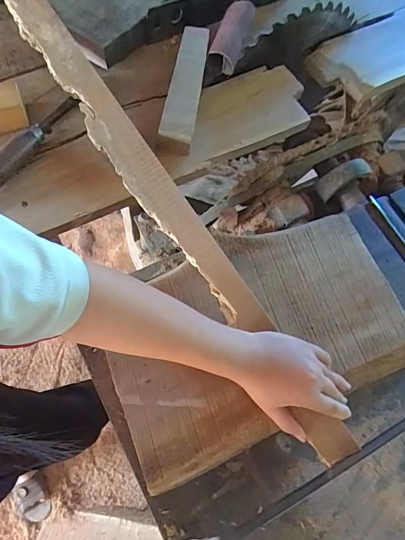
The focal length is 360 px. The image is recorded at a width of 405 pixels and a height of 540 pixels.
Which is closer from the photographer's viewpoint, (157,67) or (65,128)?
(65,128)

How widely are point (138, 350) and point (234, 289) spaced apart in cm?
15.3

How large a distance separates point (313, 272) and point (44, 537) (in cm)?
101.6

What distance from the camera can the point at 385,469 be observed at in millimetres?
422

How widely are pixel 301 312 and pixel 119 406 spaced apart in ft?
0.83

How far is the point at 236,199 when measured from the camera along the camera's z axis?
1.971 ft

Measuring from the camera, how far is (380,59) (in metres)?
0.61

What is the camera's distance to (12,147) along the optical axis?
1.488ft

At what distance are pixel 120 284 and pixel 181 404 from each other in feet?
0.62

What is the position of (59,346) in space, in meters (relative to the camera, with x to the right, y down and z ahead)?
(-0.469, 0.252, 1.110)

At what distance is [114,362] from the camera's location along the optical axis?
0.41 m

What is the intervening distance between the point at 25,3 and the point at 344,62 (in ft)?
1.56

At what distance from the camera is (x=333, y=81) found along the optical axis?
0.60 m

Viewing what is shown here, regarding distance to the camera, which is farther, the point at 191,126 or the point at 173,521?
the point at 191,126

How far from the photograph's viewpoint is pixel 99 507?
0.93 m

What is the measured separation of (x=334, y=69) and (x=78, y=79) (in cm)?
37.6

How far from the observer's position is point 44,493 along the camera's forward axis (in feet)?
3.13

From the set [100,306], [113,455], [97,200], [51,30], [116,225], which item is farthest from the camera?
[116,225]

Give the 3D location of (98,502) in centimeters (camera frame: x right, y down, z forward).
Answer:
(-30.0, 67.2, 94.9)

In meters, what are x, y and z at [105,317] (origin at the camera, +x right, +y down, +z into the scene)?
(-0.077, 0.039, 0.276)

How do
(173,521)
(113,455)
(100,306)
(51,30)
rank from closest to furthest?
(100,306) → (173,521) → (51,30) → (113,455)

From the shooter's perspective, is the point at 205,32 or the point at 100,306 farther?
the point at 205,32

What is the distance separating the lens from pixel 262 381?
0.36 m
